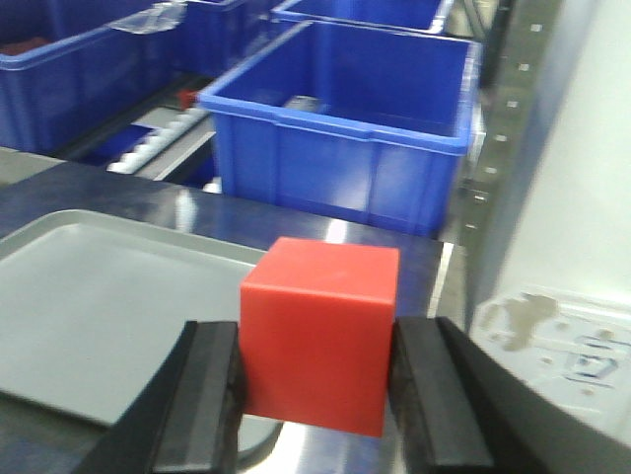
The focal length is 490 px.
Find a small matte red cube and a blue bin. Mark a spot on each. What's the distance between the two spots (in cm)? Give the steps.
Small matte red cube: at (318, 298), depth ≈ 10.6 cm
Blue bin: at (371, 157), depth ≈ 60.2 cm
Difference in the image plane ≈ 11.6 cm
Depth difference = 60.2 - 10.6 = 49.6 cm
Distance = √(difference in the image plane² + depth difference²) = √(11.6² + 49.6²) = 50.9 cm
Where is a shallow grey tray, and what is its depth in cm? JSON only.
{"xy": [102, 290], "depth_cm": 48.0}
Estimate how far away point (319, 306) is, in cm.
10.6
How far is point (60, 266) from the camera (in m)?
0.508
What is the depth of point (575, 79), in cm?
69.5
